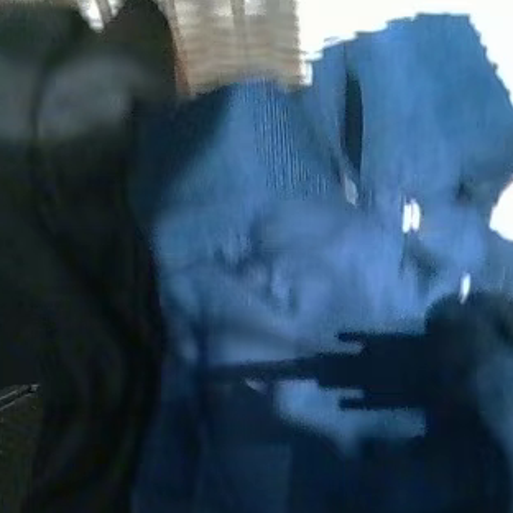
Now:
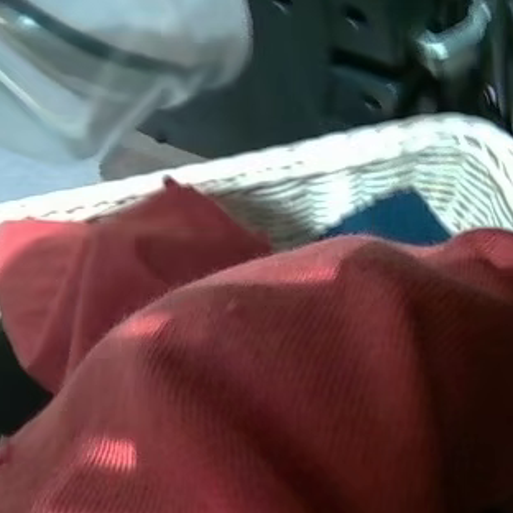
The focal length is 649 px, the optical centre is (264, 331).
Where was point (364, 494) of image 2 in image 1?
moved
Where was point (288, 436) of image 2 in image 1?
moved
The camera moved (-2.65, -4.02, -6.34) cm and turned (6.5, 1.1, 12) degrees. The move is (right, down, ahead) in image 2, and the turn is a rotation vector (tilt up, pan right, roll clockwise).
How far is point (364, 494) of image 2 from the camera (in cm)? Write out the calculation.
In image 1: it moved, so can't triangulate
Depth by eye ≈ 7.0 cm
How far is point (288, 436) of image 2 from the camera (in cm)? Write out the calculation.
In image 1: it moved, so can't triangulate
Depth by eye ≈ 7.0 cm
